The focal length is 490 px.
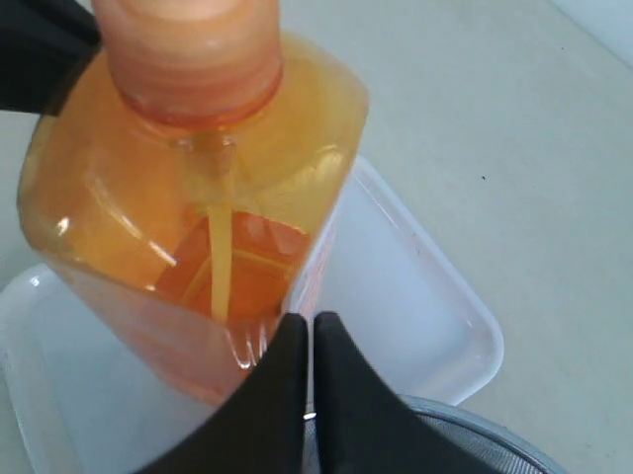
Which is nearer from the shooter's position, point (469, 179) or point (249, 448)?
point (249, 448)

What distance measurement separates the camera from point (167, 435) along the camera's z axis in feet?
0.88

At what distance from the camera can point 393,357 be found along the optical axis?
0.30 m

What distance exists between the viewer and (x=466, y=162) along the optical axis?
389 mm

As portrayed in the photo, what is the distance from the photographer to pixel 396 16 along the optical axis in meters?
0.48

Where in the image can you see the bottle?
[179,179]

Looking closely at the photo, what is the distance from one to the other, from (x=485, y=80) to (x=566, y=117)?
0.247 feet

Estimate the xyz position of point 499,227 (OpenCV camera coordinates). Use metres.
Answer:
(0.135, 0.008, 0.358)

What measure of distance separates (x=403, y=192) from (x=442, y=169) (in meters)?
0.04

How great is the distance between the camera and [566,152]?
1.320 ft

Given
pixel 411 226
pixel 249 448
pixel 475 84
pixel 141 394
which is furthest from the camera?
pixel 475 84

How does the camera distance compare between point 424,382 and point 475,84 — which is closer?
point 424,382

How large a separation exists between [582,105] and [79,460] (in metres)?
0.46

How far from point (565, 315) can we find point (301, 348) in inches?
11.32

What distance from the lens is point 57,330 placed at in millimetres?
293

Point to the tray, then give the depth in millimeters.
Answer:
(415,296), 325 millimeters

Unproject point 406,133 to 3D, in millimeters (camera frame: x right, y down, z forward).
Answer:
(75, -68, 400)

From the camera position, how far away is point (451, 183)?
37.7 centimetres

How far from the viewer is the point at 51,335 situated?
291 mm
